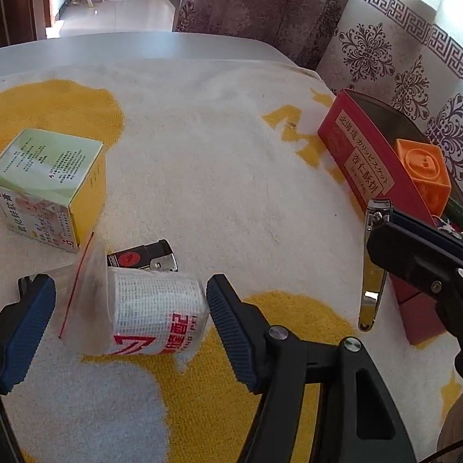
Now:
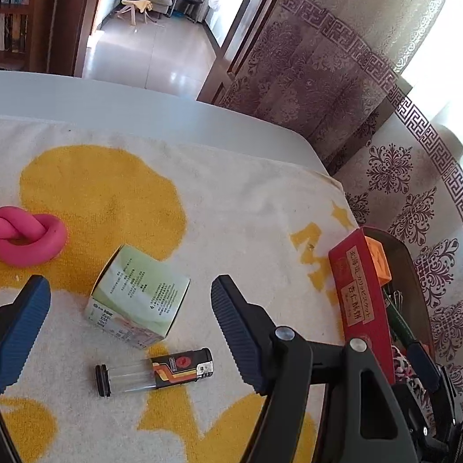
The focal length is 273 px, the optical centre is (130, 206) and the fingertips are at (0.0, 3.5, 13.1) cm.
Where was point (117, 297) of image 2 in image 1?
[11, 175]
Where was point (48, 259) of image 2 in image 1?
out of view
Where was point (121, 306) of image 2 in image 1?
[14, 181]
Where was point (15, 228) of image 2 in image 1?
out of view
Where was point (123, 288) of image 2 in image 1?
[19, 164]
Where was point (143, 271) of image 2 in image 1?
[43, 145]
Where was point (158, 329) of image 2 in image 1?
[58, 197]
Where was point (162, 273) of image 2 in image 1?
[67, 144]
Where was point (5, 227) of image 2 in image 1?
out of view
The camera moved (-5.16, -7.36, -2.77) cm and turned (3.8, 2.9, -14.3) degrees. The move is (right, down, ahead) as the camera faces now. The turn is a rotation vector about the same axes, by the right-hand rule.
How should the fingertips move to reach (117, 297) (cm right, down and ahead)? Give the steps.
Match in image 1: (11, 175)
Lens distortion: small
Corrected for the turn = (11, 175) rotated by (-3.8, -2.9, 14.3) degrees = (5, 162)
Disparity in y = 162 - 297 = -135 px
Pixels from centre = 162 - 206 = -44 px
Depth = (focal length * move down - pixels from centre * move ahead) / disparity = (273 * (-7.36) - (-44) * (-2.77)) / (-135) = (-2009.28 - 121.88) / (-135) = -2131.16 / (-135) = 15.8 cm
Right of the camera: about -0.8 cm
Down from the camera: about 5.5 cm
Offset = (right, down, depth) - fingertips = (-0.8, 5.5, 15.8) - (0.0, 3.5, 13.1) = (-0.8, 2.0, 2.7) cm
Between the fingers? no
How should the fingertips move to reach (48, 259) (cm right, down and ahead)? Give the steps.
Match in image 1: out of view, so can't triangulate
Depth by eye: about 18.5 cm
Right of the camera: about -5.8 cm
Down from the camera: about 3.7 cm
Offset = (right, down, depth) - fingertips = (-5.8, 3.7, 18.5) - (0.0, 3.5, 13.1) = (-5.8, 0.2, 5.4) cm
Between the fingers? no
